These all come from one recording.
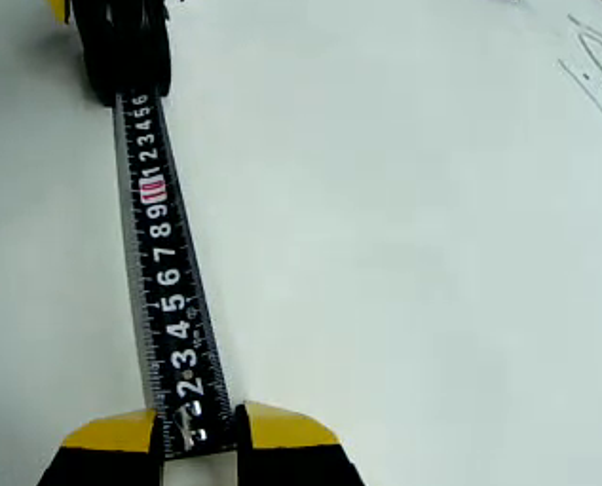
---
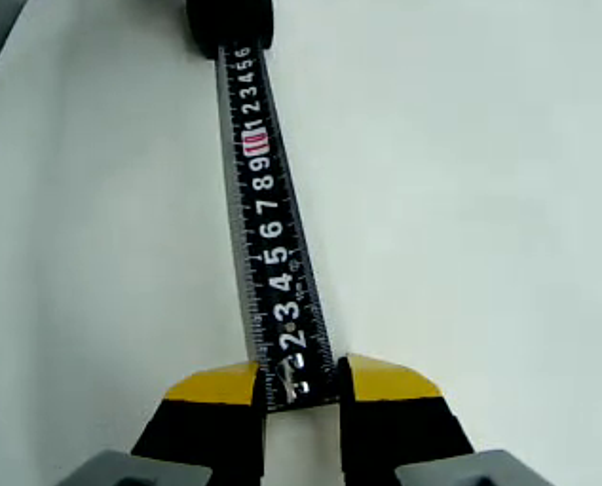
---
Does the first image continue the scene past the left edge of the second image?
No.
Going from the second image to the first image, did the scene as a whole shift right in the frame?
No.
